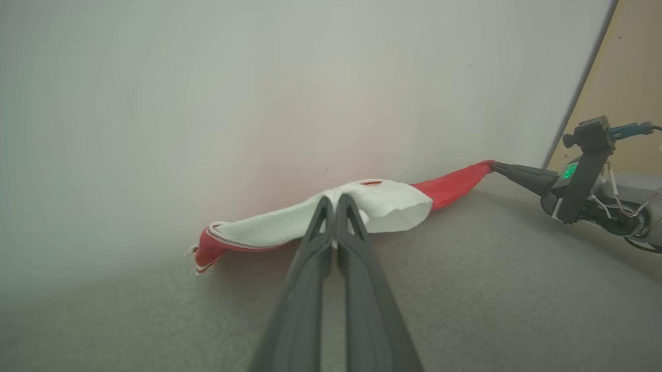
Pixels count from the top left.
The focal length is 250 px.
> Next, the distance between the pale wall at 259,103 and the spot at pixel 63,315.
As the crow flies, the pale wall at 259,103 to the spot at pixel 63,315 is 30.5 cm.
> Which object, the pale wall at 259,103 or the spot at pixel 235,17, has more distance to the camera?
Comparing the pale wall at 259,103 with the spot at pixel 235,17, the object at greater depth is the pale wall at 259,103.
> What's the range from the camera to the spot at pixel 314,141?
From the look of it, the spot at pixel 314,141 is 42.9 cm from the camera.
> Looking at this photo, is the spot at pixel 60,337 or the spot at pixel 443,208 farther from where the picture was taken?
Checking the spot at pixel 60,337 against the spot at pixel 443,208, the farther from the camera turns out to be the spot at pixel 443,208.
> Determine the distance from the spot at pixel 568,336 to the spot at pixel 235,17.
The 3D distance between the spot at pixel 568,336 and the spot at pixel 235,17 comes to 46.8 cm.
